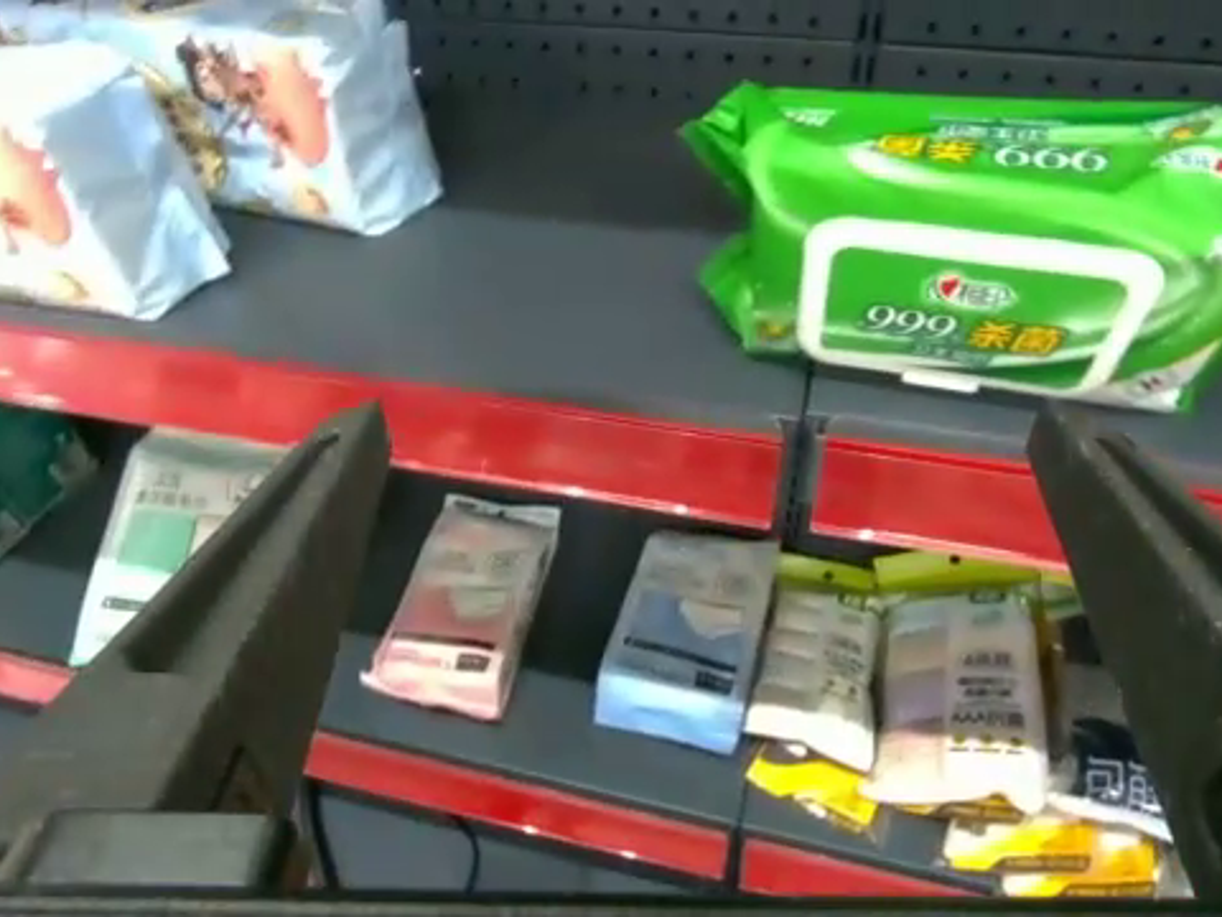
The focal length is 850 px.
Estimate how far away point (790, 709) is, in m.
0.644
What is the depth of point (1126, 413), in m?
0.332
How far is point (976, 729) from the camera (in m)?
0.597
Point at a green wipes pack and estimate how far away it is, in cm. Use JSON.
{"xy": [1027, 230], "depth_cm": 27.5}
